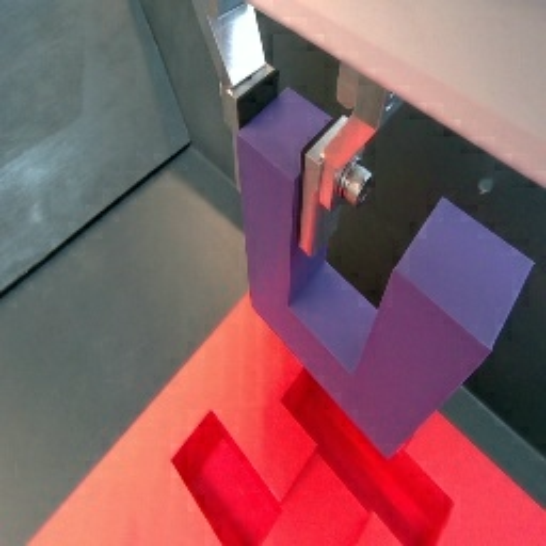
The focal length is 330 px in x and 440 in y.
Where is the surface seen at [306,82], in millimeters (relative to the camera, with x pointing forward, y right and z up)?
(275, 32, 119)

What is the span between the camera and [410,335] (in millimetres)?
113

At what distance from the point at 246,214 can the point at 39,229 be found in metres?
0.309

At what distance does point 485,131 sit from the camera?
0.063 m

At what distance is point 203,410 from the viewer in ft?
0.723

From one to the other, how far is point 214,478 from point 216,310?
116 millimetres

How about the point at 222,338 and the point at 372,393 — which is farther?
the point at 222,338

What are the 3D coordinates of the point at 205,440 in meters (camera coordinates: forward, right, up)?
(0.233, -0.043, -0.088)

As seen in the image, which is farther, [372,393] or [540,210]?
[540,210]

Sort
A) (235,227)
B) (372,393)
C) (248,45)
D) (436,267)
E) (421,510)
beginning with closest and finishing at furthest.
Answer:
1. (436,267)
2. (248,45)
3. (372,393)
4. (421,510)
5. (235,227)

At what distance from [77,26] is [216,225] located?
0.237 metres

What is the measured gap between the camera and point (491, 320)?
0.095 m

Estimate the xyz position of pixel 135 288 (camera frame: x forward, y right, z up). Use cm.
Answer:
(33.6, -13.3, -1.2)

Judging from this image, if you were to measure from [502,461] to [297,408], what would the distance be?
0.152 metres

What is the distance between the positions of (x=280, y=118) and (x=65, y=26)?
373mm

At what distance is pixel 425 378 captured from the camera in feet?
0.383

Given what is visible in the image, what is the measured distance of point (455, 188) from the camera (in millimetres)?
225

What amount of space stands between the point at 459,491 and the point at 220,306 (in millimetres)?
215

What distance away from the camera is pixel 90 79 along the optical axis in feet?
1.263

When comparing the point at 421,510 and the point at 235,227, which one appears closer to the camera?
the point at 421,510

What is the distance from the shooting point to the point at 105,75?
392mm

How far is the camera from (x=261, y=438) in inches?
8.25

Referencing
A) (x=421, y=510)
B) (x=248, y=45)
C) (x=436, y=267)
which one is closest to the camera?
(x=436, y=267)
